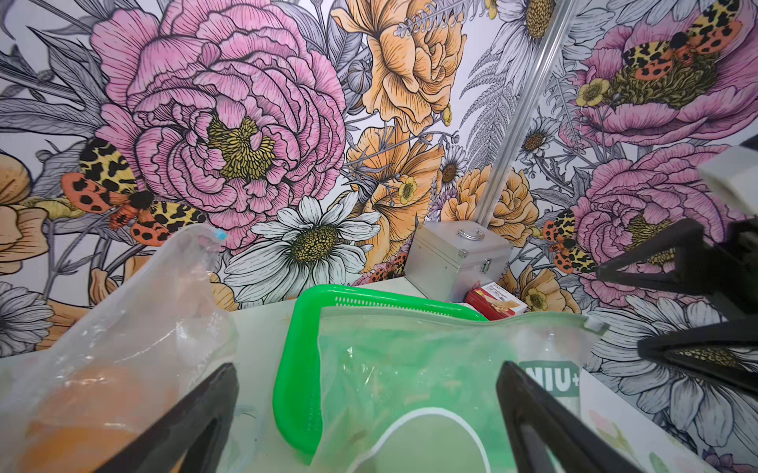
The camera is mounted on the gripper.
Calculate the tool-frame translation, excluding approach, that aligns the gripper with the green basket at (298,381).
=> 9.2 centimetres left and 22.8 centimetres down
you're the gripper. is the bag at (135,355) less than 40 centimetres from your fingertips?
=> Yes
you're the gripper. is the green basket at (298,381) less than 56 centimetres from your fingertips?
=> Yes
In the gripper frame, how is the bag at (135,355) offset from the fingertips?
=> 15.7 centimetres left, 6.3 centimetres down and 6.0 centimetres forward
